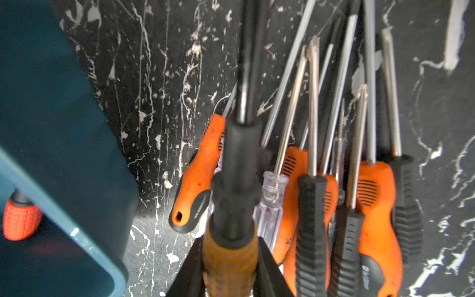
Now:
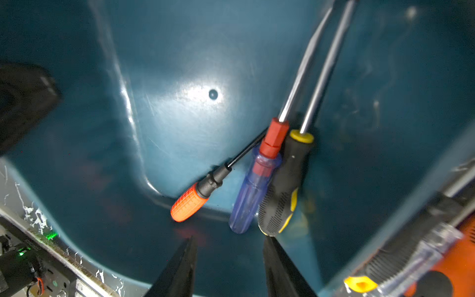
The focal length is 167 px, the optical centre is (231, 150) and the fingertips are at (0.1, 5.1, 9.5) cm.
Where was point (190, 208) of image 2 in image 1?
[16, 223]
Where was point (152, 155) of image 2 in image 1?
out of view
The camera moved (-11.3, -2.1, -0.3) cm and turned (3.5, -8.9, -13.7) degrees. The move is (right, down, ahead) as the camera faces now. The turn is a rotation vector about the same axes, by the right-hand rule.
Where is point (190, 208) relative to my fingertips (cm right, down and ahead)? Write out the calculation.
Same point in image 1: (16, 223)
Lens distortion: small
Corrected for the turn = (16, 223) rotated by (-3.5, 8.9, 13.7) degrees = (61, 179)
Disparity in x = 61 - 190 = -129 px
Pixels from centre = 61 - 231 = -170 px
Depth = (focal length × move right - pixels from centre × move ahead) / disparity = (167 × (-11.3) - (-170) × (-0.3)) / (-129) = (-1887.1 - 51) / (-129) = -1938.1 / (-129) = 15.0 cm
Right of the camera ≈ -3.7 cm
Down from the camera ≈ 4.9 cm
Offset = (right, down, depth) - fingertips = (-3.7, 4.9, 15.0) - (0.1, 5.1, 9.5) = (-3.8, -0.2, 5.5) cm
Is that point where the fingertips would close? no
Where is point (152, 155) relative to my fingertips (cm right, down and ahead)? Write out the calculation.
Same point in image 1: out of view, so can't triangulate
Depth ≈ 13.9 cm
Right of the camera = (x - centre x) × depth / focal length = (152 - 231) × 13.9 / 167 = -6.6 cm
Down from the camera = (y - centre y) × depth / focal length = (155 - 150) × 13.9 / 167 = 0.4 cm
Offset = (right, down, depth) - fingertips = (-6.6, 0.4, 13.9) - (0.1, 5.1, 9.5) = (-6.7, -4.7, 4.4) cm
Is that point where the fingertips would close? no
